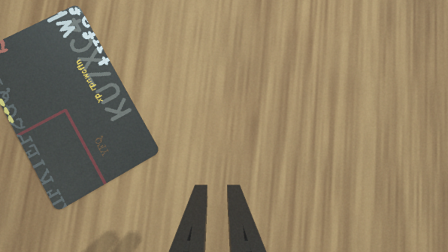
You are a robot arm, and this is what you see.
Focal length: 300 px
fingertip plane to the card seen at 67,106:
5 cm.
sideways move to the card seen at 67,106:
Left 7 cm.
